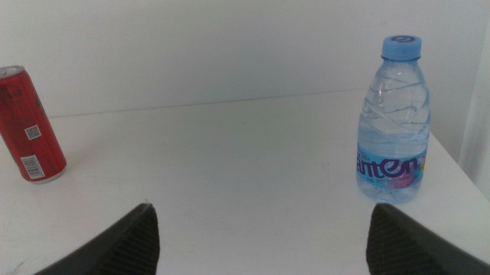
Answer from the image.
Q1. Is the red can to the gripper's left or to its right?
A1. left

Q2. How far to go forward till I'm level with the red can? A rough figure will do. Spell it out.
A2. thirty centimetres

